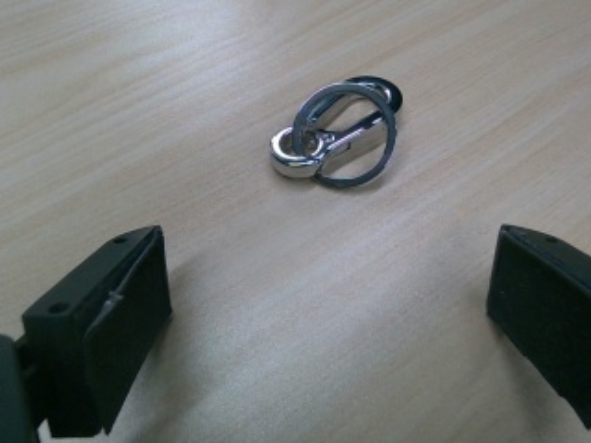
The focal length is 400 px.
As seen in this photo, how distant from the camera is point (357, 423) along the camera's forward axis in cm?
9.2

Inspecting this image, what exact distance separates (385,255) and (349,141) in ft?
0.12

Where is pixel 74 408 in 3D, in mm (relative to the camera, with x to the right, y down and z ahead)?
(-35, 29, 62)

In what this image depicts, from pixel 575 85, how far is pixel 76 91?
17.8cm

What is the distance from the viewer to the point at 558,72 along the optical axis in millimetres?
148

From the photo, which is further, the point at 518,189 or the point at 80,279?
the point at 518,189

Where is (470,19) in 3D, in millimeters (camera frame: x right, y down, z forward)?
(70, -81, 161)

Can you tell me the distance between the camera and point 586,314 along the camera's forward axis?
0.215ft

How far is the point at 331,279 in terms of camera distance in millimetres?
108

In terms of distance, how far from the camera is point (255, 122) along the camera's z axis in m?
0.13

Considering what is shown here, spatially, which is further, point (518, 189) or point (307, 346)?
point (518, 189)

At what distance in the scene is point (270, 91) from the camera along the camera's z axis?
0.461 feet

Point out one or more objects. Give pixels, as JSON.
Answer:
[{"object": "key ring", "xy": [338, 135]}]

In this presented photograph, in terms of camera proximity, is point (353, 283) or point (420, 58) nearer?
point (353, 283)

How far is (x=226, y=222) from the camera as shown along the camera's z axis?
0.12 metres

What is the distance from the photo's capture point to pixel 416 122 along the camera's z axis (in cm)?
13.5

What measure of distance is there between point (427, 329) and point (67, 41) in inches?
6.37

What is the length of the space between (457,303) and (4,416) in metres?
0.10
